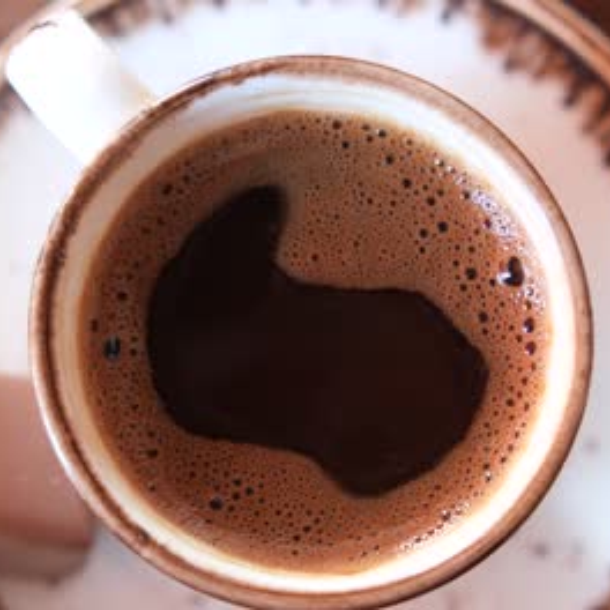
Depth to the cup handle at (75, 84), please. 23.8 cm
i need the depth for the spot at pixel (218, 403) 26.5 cm
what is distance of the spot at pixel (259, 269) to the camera 26.7 cm
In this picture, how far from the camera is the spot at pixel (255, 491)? 26.2 cm
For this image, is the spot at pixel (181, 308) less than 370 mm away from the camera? Yes
